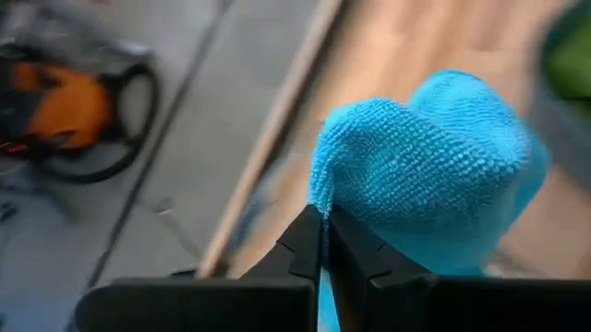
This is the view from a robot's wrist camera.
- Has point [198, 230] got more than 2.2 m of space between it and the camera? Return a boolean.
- false
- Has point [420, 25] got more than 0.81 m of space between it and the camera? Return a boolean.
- false
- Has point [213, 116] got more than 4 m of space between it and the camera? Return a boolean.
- false
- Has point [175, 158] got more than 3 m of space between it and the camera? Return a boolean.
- false
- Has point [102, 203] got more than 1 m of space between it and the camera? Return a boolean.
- true
